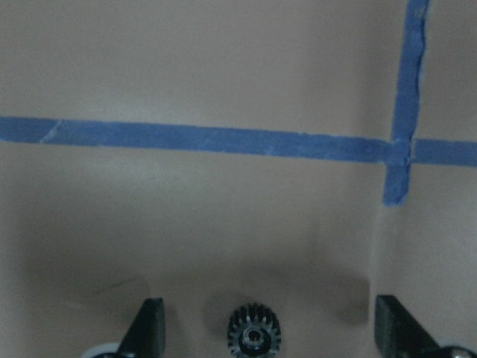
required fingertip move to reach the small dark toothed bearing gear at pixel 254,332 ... Left by 6mm, then down by 4mm, then back by 17mm.
